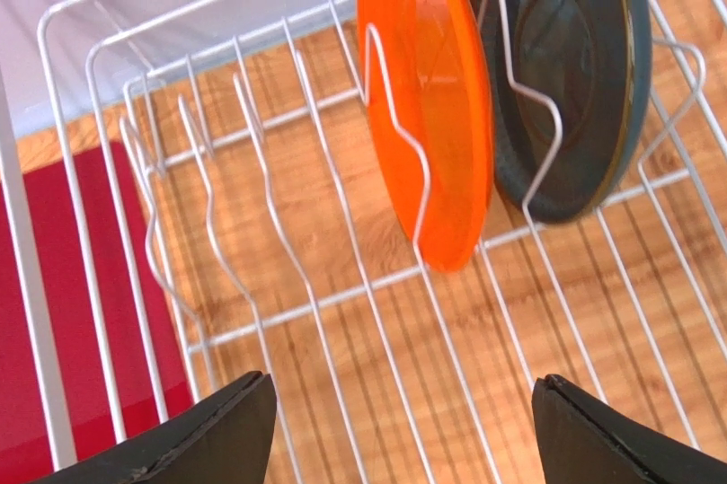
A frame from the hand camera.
Q: does the gripper need to shift left to line up with the orange round plate @ [429, 136]
Reply YES or NO.
A: NO
Q: is it lined up with the dark grey-teal round plate @ [570, 108] within 30 mm or not
Reply YES or NO.
A: NO
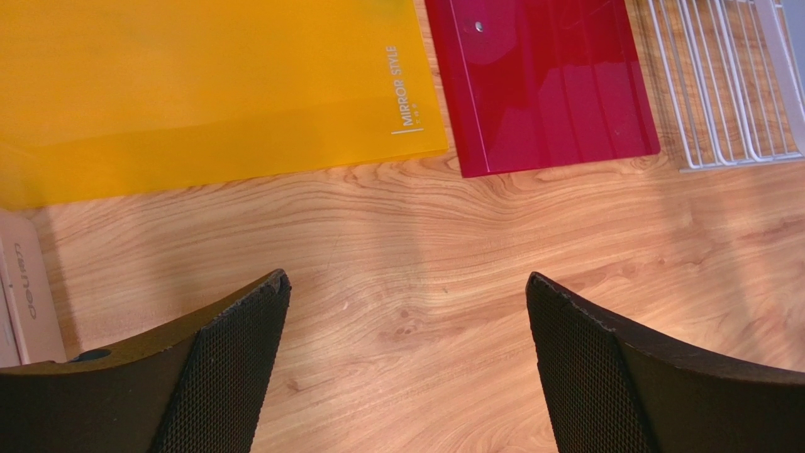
Q: does the gripper need to shift left to line up with the orange folder @ [190, 85]
Reply YES or NO.
A: YES
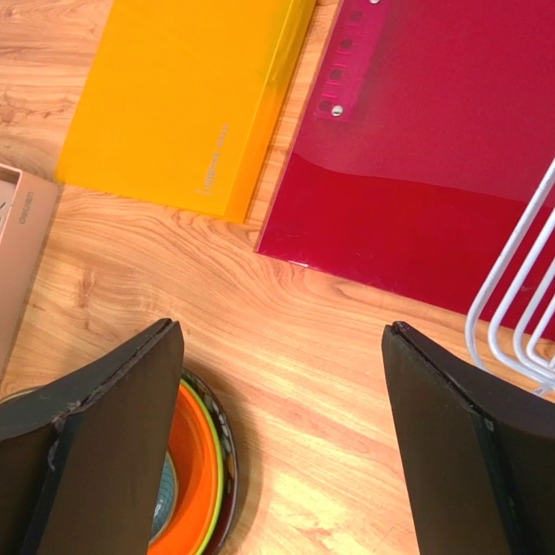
Q: does the gripper need to shift left to line up with the lime green plate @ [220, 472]
Reply YES or NO.
A: YES
